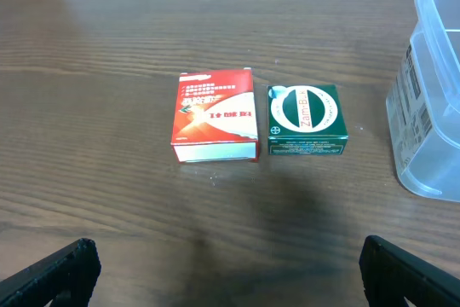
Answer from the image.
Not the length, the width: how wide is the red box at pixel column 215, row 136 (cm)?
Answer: 6.9 cm
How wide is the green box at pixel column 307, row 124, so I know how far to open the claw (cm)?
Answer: 6.1 cm
